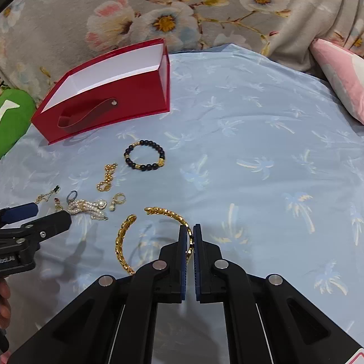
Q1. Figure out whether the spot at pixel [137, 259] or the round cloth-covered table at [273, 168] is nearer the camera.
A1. the spot at pixel [137, 259]

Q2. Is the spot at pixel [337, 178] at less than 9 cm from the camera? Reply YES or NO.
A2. NO.

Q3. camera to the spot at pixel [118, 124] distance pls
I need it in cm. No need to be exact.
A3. Maybe 32 cm.

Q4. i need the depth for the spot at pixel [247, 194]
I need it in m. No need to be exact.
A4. The depth is 0.19 m.

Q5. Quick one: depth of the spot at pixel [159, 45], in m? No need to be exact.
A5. The depth is 0.37 m.

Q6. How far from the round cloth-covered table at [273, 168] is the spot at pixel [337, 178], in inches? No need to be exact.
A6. Estimated: 4 in.

